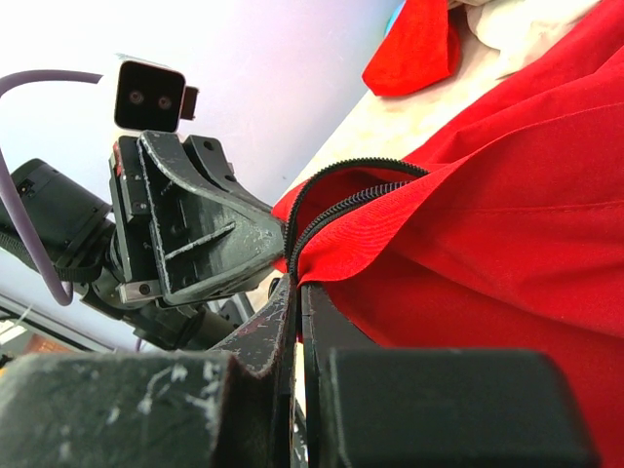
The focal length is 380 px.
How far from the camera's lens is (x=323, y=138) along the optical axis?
81.8 centimetres

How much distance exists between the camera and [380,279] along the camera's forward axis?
18.4 cm

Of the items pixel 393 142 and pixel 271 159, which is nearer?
pixel 393 142

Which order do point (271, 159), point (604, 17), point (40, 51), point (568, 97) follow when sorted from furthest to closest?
point (271, 159) → point (40, 51) → point (604, 17) → point (568, 97)

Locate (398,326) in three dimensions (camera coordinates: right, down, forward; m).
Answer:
(0.040, 0.041, 0.176)

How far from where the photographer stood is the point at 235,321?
0.556m

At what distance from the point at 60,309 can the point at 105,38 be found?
0.494 metres

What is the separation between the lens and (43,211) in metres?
0.249

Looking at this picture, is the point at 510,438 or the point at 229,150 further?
the point at 229,150

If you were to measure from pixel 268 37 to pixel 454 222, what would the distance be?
67.2cm

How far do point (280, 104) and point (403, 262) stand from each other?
65.2cm

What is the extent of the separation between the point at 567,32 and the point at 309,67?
0.495 meters

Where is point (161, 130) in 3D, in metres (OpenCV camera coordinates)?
(-0.100, -0.071, 0.253)

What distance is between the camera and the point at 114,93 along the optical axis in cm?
22.7

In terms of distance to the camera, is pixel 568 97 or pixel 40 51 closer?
pixel 568 97

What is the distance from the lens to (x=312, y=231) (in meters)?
0.150

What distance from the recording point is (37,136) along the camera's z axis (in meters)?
0.649

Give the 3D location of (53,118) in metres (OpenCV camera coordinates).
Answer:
(-0.446, -0.204, 0.650)

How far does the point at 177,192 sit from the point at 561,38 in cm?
39.4

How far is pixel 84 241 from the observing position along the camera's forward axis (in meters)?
0.265

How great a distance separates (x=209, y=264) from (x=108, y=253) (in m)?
0.121

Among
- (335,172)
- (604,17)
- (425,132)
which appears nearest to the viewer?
(335,172)

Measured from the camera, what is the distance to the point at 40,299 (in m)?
0.697
